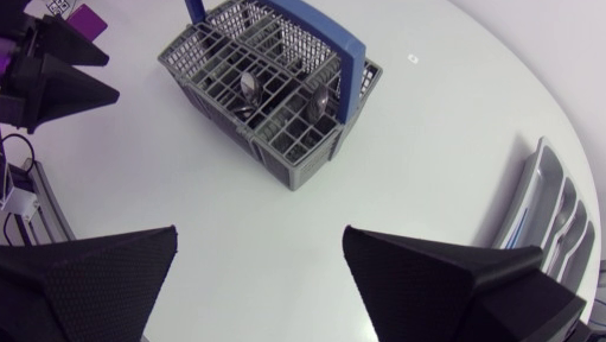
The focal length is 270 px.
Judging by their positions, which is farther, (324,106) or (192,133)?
(192,133)

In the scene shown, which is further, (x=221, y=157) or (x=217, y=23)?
(x=221, y=157)

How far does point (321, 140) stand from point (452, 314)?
0.20m

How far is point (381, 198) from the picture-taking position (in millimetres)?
348

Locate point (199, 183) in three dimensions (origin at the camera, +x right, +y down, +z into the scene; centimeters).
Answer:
(-13.9, 1.7, 34.7)

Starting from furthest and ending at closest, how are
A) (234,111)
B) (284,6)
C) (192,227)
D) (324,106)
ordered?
(192,227) → (234,111) → (324,106) → (284,6)

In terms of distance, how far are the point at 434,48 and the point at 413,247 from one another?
490 mm

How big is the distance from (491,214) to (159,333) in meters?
0.52

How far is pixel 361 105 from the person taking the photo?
255 mm

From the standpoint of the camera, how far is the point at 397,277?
7.1 cm

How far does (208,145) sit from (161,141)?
0.252 feet

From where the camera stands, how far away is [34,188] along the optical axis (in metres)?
0.29

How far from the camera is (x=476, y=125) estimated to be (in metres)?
0.39

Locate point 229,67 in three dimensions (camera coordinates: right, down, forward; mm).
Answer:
(-76, -111, 266)

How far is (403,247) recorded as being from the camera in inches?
2.72

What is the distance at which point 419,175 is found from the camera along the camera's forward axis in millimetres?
359

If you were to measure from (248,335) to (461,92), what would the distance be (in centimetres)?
50.1

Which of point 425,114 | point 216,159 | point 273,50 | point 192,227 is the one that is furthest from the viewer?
point 425,114

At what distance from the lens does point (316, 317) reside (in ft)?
1.00

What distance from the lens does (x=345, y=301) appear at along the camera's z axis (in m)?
0.31

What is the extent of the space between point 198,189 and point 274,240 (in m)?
0.12

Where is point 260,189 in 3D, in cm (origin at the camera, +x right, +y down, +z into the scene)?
(-5.5, 2.4, 34.8)
